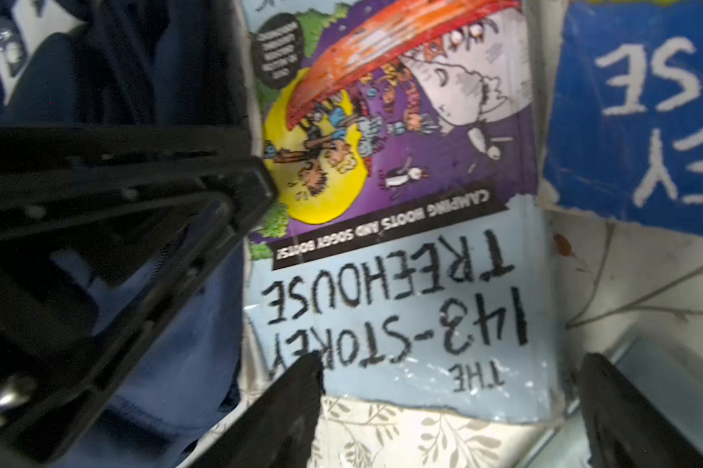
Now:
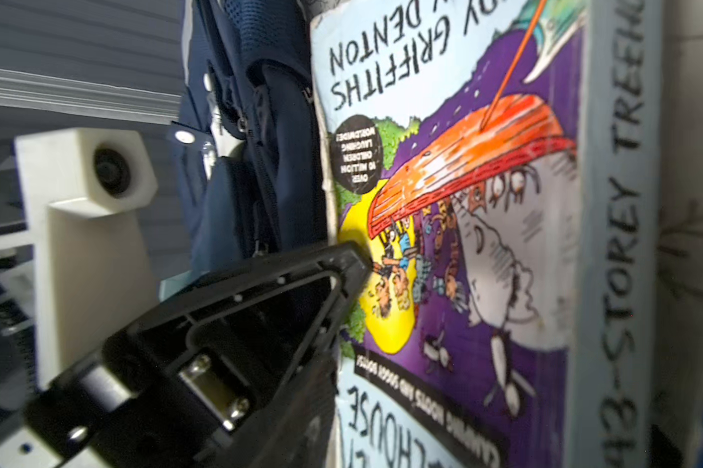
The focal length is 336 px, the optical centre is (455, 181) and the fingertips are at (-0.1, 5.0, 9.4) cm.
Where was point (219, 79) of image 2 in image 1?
out of view
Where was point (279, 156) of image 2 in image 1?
[168, 22]
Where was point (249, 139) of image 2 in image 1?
[100, 13]
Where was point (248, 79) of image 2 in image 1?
out of view
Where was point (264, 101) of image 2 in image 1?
out of view
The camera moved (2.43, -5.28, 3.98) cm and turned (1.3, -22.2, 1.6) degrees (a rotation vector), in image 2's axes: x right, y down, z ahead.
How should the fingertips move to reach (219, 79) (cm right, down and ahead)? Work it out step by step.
In image 1: out of view, so can't triangulate
Depth ≈ 24.4 cm
Right of the camera ≈ -17.2 cm
Down from the camera ≈ -7.0 cm
From the fingertips = (right, down, depth) - fingertips = (-17.2, -7.0, 24.4) - (-0.1, 5.0, 9.4) = (-17.1, -12.0, 15.0) cm
Would the fingertips close on that exact spot? no
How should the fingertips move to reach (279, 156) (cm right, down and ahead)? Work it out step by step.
In image 1: (168, 22)
Lens distortion: small, but non-square pixels can throw off triangulation
Depth ≈ 19.3 cm
Right of the camera = (x - centre x) × depth / focal length = (279 - 455) × 19.3 / 336 = -10.1 cm
Down from the camera = (y - centre y) × depth / focal length = (156 - 181) × 19.3 / 336 = -1.4 cm
From the fingertips = (right, down, depth) - fingertips = (-10.1, -1.4, 19.3) - (-0.1, 5.0, 9.4) = (-10.0, -6.4, 9.9) cm
Would the fingertips close on that exact spot? no
